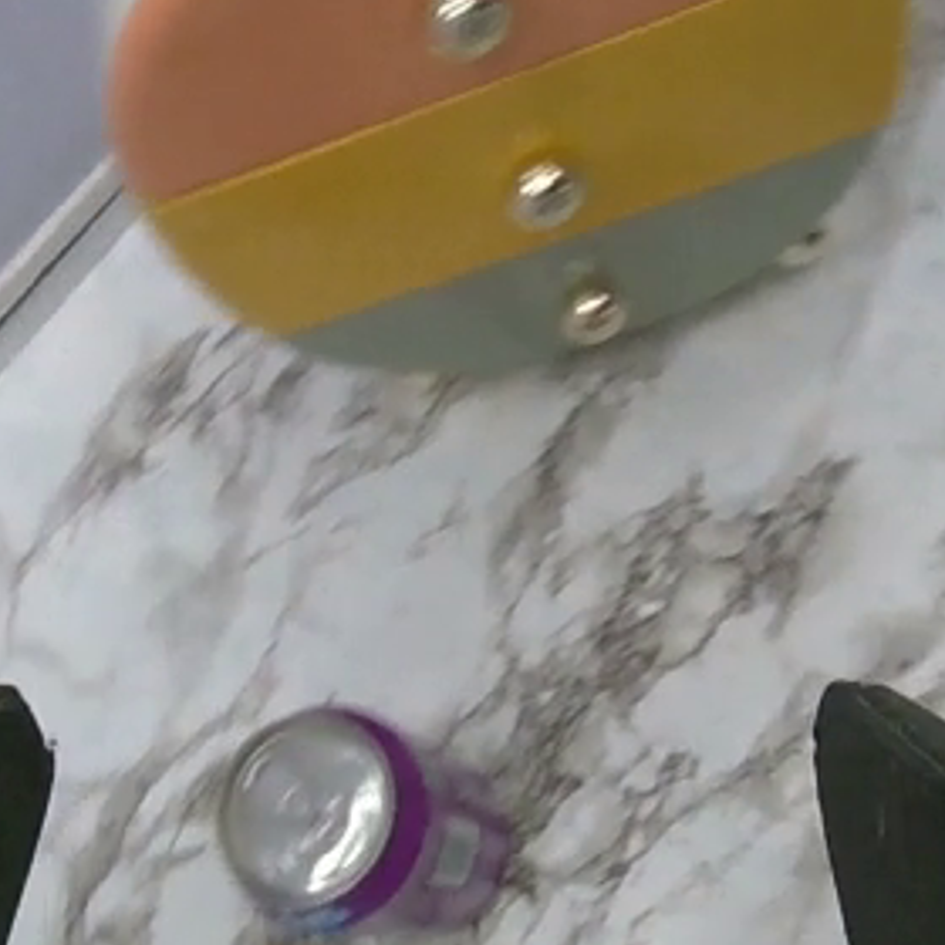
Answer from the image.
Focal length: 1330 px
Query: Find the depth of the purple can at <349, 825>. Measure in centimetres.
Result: 36.8 centimetres.
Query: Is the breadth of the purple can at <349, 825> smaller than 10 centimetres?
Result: Yep.
